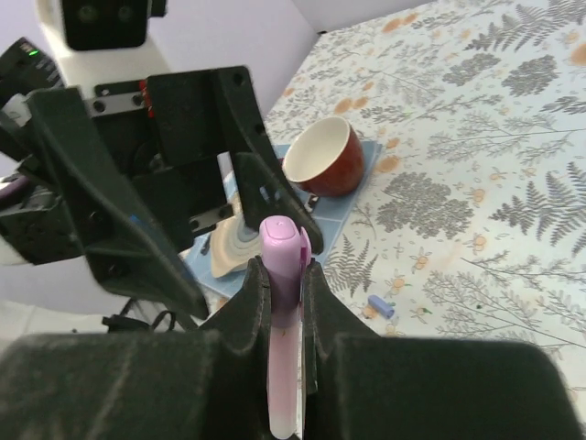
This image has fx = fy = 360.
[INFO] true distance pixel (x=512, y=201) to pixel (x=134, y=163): 353 millimeters
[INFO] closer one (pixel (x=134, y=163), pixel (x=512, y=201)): Pixel (x=134, y=163)
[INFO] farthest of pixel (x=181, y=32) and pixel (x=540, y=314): Pixel (x=181, y=32)
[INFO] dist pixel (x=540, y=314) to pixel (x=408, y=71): 436 millimeters
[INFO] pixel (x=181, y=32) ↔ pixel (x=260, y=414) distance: 821 millimeters
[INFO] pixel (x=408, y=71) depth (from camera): 587 millimeters
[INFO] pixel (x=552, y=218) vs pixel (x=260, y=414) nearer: Pixel (x=260, y=414)
